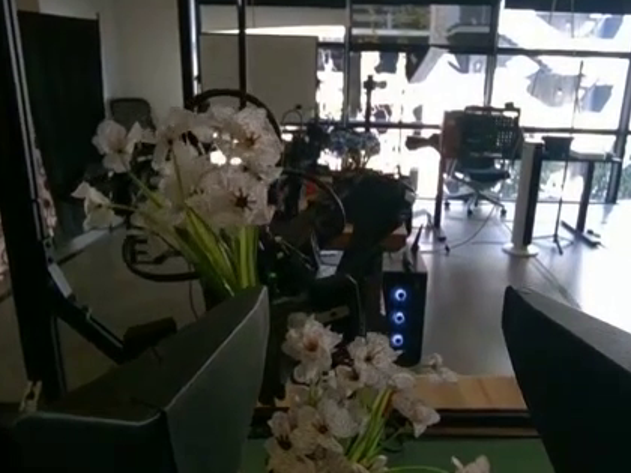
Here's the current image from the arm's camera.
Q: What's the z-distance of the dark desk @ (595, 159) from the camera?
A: 4.15 m
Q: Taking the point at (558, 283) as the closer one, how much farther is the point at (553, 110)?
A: 0.79 m
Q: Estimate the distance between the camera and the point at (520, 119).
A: 4.23 m
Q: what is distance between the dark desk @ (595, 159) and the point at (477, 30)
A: 1.56 m
